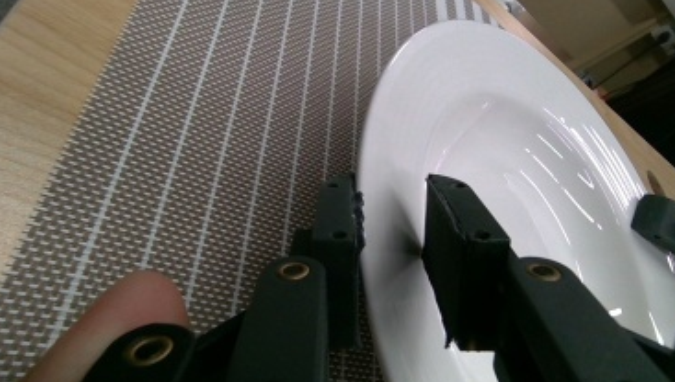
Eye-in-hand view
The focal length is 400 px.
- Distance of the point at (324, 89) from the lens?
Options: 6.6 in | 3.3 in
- 6.6 in
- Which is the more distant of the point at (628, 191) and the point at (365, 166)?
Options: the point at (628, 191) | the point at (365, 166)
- the point at (628, 191)
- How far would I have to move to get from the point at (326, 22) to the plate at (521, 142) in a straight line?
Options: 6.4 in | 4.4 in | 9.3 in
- 4.4 in
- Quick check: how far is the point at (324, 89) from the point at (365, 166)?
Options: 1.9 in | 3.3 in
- 3.3 in
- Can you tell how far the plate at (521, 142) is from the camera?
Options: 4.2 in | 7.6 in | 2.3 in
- 7.6 in
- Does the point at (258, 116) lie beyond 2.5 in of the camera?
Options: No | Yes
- Yes
